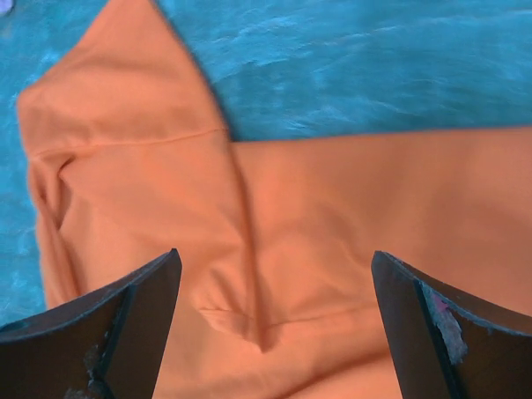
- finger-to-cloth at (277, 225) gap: 0.090 metres.
